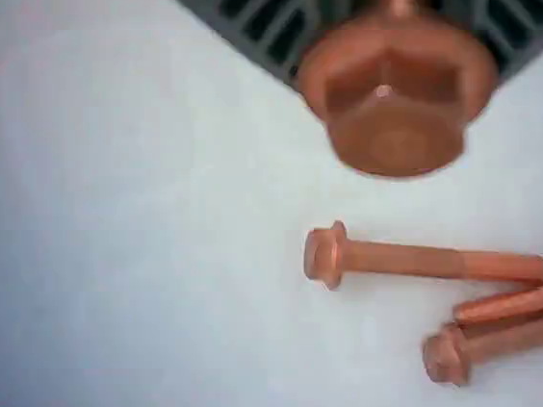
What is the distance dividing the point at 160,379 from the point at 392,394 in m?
0.155

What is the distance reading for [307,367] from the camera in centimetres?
28.4

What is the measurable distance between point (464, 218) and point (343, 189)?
2.92 inches

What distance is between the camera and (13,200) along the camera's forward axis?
0.309m

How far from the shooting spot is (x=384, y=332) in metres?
0.273

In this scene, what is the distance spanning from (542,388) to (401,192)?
14.3cm

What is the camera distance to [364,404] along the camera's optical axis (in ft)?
0.914

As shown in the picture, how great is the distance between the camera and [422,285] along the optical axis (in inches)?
10.47

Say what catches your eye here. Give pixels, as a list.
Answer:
- white sheet (119, 257)
- copper bolt (394, 103)

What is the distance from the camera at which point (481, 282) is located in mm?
257

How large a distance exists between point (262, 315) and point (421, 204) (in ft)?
0.406

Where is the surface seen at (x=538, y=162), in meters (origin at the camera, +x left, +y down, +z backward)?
(-0.154, -0.024, -0.248)

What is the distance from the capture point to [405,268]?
23.2 cm

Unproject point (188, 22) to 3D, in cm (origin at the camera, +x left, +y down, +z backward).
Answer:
(5.2, -11.4, -27.4)

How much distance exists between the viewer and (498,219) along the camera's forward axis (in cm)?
25.5
